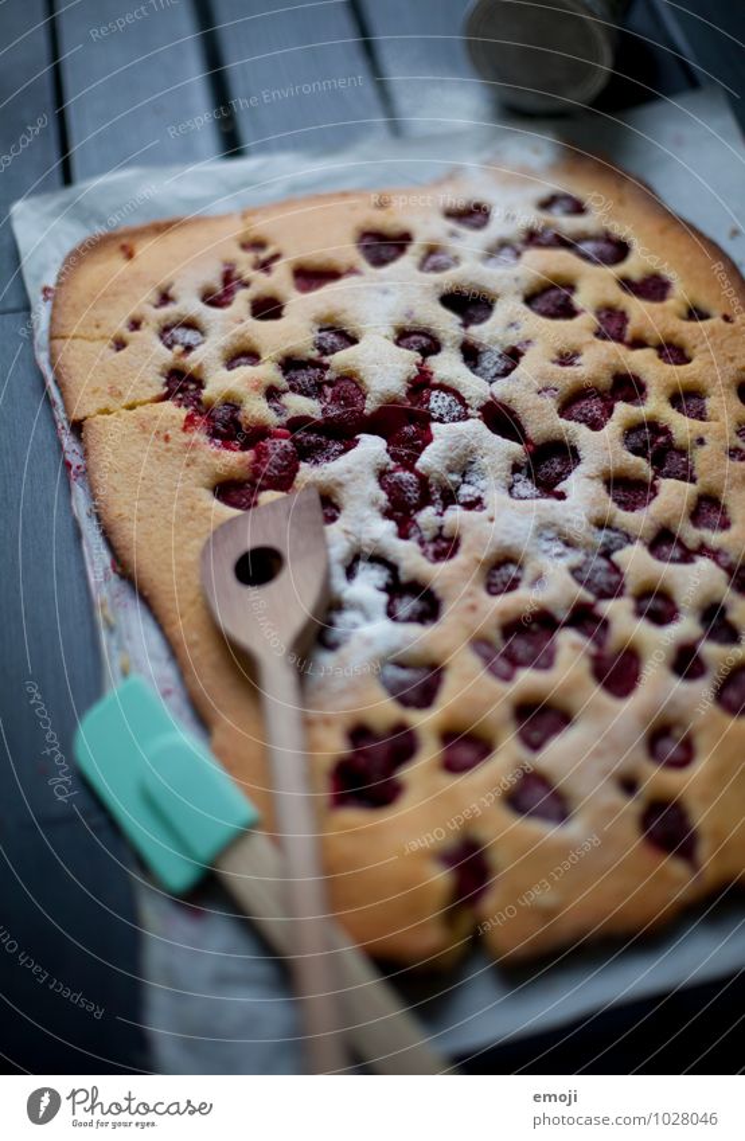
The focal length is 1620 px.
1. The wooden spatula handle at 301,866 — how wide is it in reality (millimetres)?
approximately 15 millimeters
